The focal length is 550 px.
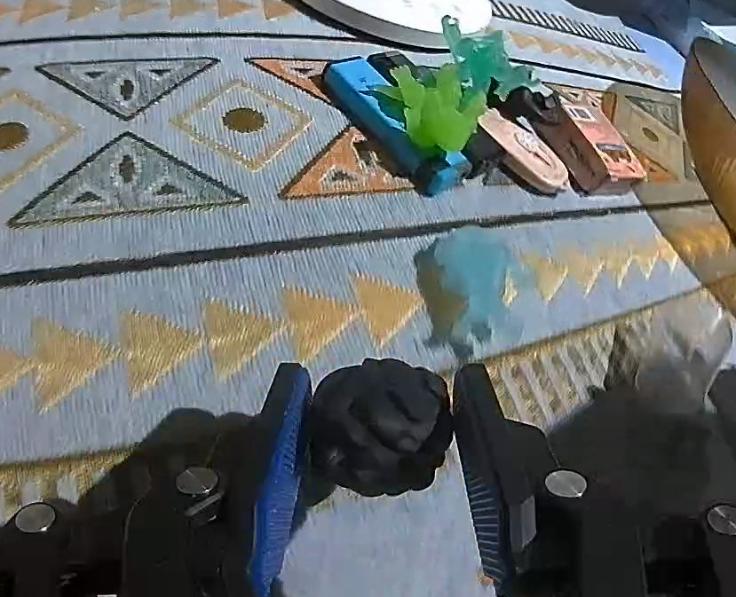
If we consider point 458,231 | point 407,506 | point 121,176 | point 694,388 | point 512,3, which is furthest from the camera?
point 512,3

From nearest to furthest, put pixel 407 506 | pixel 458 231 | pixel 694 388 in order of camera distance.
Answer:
pixel 407 506 → pixel 458 231 → pixel 694 388

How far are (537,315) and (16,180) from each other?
20.7 centimetres

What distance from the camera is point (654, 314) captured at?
0.243m

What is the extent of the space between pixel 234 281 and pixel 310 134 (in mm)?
84

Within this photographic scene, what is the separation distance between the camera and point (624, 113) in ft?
1.171

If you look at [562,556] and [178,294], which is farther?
[178,294]

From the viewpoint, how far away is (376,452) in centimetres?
10.6

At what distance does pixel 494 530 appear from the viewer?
0.076 metres

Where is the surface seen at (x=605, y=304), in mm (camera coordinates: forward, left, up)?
(234, -109, -5)

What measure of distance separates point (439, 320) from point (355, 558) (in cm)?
9.0

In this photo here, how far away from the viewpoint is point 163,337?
0.514 ft

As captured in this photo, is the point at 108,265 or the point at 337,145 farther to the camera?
the point at 337,145

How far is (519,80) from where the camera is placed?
23.3 centimetres

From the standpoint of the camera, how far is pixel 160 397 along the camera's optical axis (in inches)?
5.77

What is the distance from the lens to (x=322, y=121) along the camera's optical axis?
9.12 inches

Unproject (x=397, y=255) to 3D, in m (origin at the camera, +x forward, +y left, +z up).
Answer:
(0.206, -0.011, 0.016)

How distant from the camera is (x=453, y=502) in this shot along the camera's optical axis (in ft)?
0.527

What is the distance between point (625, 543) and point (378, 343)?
124mm

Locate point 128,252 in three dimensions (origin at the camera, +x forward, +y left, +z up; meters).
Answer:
(0.166, 0.078, 0.014)

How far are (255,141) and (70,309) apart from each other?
4.03 inches

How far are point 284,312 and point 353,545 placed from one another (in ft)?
0.252
